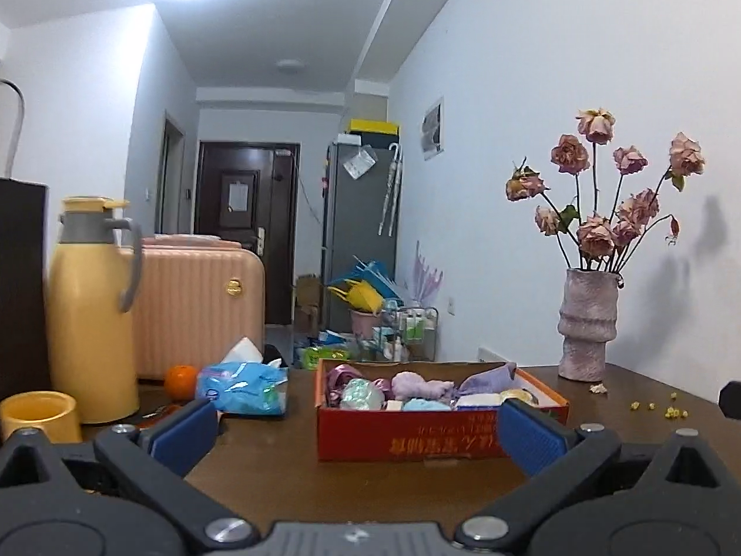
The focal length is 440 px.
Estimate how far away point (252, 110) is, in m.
4.672
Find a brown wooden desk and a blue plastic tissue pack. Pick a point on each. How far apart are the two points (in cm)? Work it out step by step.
Brown wooden desk: at (267, 466), depth ≈ 47.2 cm
Blue plastic tissue pack: at (244, 387), depth ≈ 60.9 cm
Offset in the image plane ≈ 8.8 cm
Depth offset = 60.9 - 47.2 = 13.7 cm
Distance = √(offset in the image plane² + depth offset²) = √(8.8² + 13.7²) = 16.3 cm
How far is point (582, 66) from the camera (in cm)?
110.6
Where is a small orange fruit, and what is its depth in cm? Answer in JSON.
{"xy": [182, 379], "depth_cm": 63.3}
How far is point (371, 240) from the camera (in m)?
3.348
